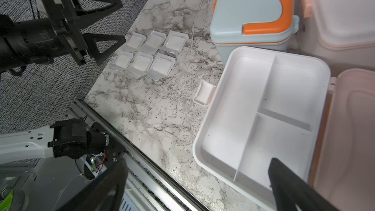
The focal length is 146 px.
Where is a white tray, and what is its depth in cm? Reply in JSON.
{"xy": [261, 105], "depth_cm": 25.7}
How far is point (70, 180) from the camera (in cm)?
49.8
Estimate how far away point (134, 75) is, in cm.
59.2
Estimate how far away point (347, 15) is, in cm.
22.1
